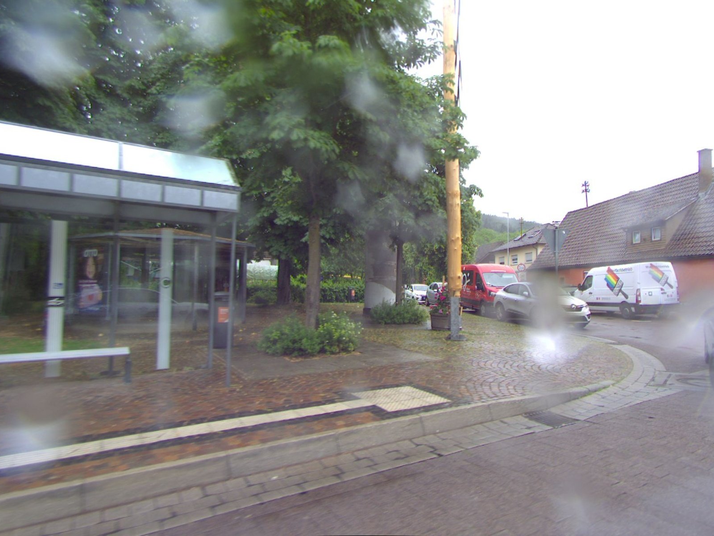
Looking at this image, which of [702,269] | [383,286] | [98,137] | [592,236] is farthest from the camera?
[592,236]

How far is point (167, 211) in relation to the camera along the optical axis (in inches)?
275

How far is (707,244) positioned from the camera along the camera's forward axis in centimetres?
2082

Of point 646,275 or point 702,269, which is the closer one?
point 646,275

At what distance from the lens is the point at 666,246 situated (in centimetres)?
2316

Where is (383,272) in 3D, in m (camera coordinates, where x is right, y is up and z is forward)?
(1.06, -0.17, 17.53)

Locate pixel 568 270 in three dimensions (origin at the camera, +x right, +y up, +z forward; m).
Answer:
(15.39, -0.18, 31.47)

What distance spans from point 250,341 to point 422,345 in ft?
11.9

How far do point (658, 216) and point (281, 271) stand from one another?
20951 millimetres

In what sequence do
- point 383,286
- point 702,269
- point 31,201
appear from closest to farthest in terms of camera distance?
point 31,201, point 383,286, point 702,269

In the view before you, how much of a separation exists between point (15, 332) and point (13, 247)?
39.8 feet

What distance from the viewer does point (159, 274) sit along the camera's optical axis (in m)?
6.85

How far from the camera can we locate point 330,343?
332 inches

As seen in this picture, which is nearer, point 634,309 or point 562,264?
point 634,309

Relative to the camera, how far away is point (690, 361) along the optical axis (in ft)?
26.1

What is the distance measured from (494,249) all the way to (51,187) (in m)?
61.9

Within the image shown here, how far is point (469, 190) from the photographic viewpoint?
15.3m

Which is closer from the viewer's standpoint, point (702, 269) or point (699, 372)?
point (699, 372)

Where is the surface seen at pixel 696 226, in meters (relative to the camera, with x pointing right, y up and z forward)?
(17.51, 2.04, 22.10)

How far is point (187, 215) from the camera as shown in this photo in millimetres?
7105

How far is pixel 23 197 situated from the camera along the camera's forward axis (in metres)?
6.11

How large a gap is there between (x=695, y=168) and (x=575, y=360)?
22.8 meters

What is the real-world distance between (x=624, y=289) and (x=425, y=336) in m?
14.1
